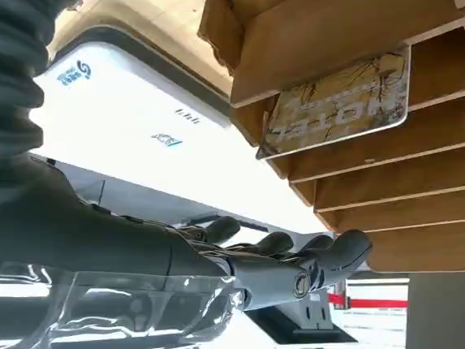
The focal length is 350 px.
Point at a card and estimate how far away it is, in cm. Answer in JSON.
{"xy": [342, 105], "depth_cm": 11.6}
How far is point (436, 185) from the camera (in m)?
0.16
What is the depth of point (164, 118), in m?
0.28
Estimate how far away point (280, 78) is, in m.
0.15
